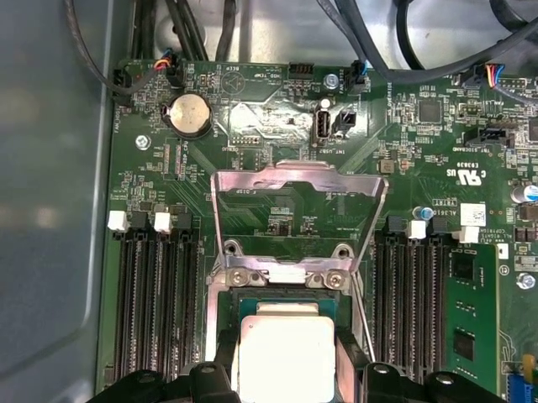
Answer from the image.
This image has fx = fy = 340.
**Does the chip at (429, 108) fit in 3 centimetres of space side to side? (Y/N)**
Y

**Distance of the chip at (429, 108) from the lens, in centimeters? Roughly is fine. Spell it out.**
Seventeen centimetres

